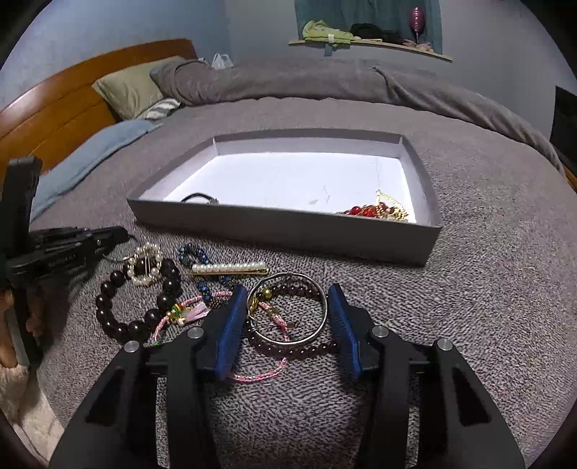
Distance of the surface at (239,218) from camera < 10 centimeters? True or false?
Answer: False.
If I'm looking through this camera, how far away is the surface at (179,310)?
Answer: Roughly 12.6 centimeters from the viewpoint.
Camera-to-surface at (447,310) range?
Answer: Maybe 10.3 centimeters.
